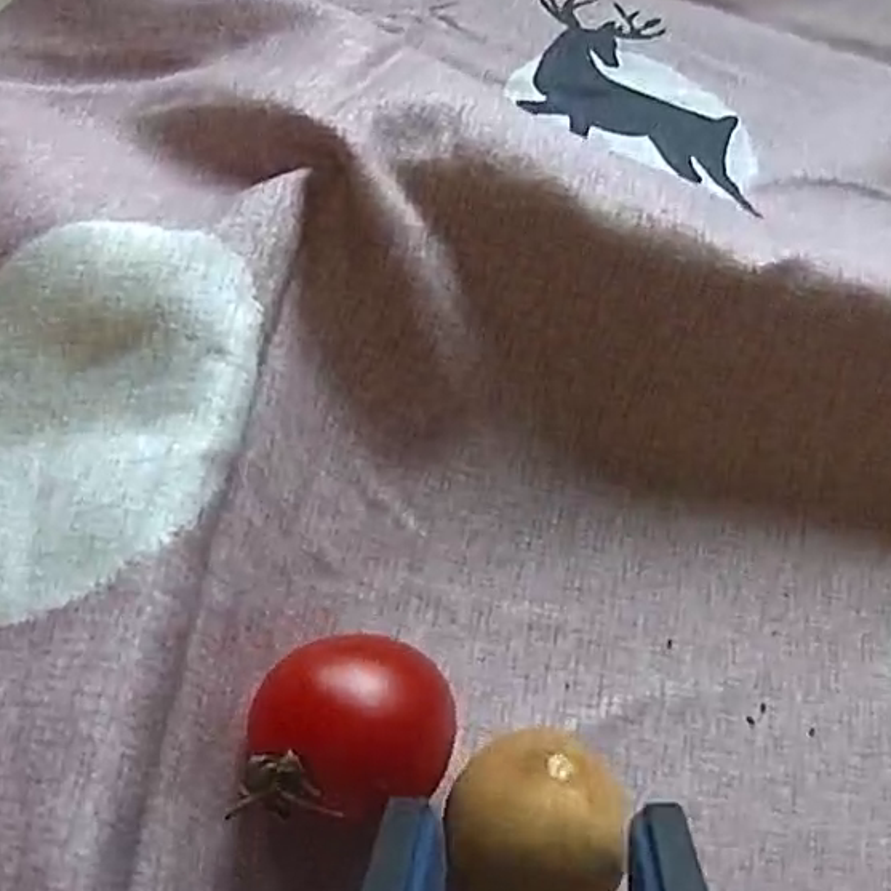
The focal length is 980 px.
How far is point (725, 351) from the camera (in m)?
0.175
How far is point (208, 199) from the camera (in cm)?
15.5
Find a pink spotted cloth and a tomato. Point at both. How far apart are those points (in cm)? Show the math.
Pink spotted cloth: pixel (147, 208), depth ≈ 15.0 cm
Tomato: pixel (352, 722), depth ≈ 12.4 cm
Difference across the image ≈ 9.3 cm
Depth difference = 15.0 - 12.4 = 2.6 cm
Distance = √(difference across the image² + depth difference²) = √(9.3² + 2.6²) = 9.7 cm
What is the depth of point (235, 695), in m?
0.132
